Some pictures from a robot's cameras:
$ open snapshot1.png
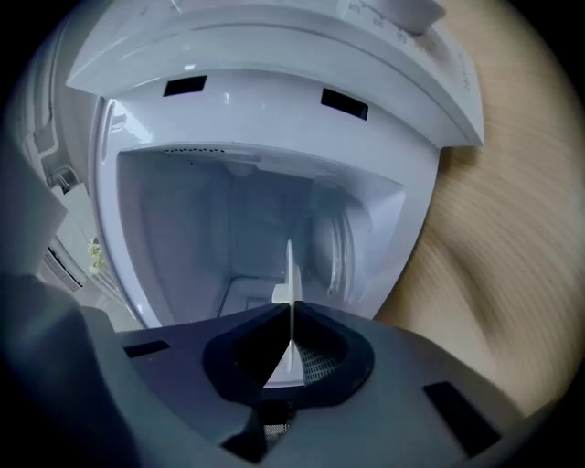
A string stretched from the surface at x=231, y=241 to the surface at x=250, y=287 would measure 0.13 m.
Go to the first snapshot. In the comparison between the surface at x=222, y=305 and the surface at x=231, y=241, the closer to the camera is the surface at x=222, y=305.
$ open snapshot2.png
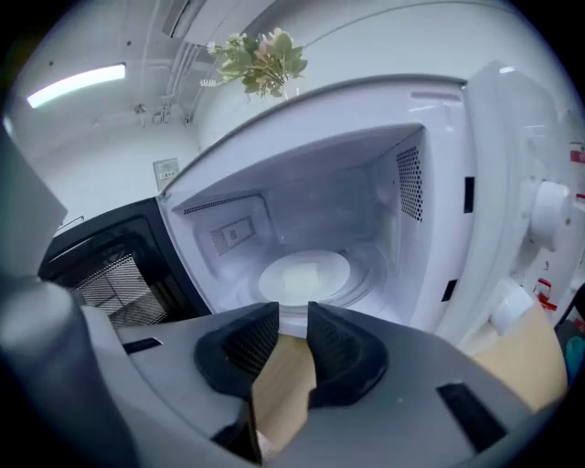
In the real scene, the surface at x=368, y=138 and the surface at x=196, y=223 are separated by 0.24 m, point to point.
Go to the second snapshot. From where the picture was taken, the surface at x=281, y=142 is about 0.08 m away.
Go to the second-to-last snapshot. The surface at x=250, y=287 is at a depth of 0.35 m.
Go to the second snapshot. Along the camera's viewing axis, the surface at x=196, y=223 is 0.19 m out.
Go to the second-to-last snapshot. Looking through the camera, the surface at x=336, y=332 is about 0.06 m away.
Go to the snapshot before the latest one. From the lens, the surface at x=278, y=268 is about 0.37 m away.
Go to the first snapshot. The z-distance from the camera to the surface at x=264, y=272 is 0.37 m.
